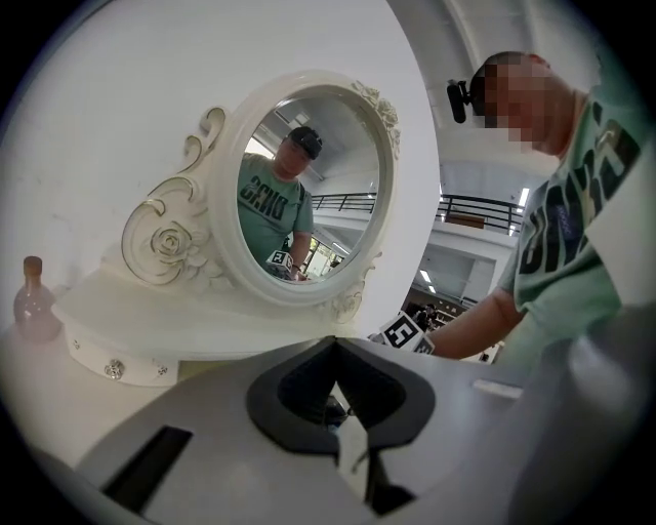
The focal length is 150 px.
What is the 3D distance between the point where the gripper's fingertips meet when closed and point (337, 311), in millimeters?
418

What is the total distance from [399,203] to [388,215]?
0.122 metres

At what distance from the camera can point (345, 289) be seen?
504mm

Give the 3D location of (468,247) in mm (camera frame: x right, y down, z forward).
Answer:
(2568, -266, 2309)

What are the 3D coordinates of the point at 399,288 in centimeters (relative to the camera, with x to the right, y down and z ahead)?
(44.5, 17.4, 94.9)

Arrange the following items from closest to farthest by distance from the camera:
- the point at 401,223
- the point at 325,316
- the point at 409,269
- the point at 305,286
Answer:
1. the point at 305,286
2. the point at 325,316
3. the point at 401,223
4. the point at 409,269

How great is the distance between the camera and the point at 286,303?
13.96 inches

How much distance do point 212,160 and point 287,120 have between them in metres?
0.198

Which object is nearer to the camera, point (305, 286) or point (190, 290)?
point (190, 290)

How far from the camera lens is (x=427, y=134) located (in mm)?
710

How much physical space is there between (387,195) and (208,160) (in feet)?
1.778

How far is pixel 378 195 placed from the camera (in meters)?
0.540

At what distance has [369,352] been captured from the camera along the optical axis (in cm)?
8.2

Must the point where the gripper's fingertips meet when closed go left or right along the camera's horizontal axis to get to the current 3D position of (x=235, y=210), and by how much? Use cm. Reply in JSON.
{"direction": "left", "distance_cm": 17.1}

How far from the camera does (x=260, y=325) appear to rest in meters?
0.327

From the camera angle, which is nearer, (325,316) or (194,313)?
(194,313)

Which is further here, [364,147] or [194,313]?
[364,147]

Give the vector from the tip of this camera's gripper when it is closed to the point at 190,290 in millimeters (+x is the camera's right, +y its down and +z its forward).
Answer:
(-260, -2, 110)

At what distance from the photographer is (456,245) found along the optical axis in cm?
249.0

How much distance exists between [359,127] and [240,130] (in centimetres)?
39.5

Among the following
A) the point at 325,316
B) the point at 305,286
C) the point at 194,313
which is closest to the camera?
the point at 194,313

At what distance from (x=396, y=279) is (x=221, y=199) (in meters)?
0.858

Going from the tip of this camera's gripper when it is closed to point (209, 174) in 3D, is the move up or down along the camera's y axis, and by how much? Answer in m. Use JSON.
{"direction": "up", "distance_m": 0.192}

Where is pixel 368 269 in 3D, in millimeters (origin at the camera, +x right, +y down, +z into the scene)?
(139, 27, 559)

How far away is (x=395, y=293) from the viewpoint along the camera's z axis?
0.914 meters

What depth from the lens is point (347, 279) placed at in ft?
1.602

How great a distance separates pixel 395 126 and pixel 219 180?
0.571 m
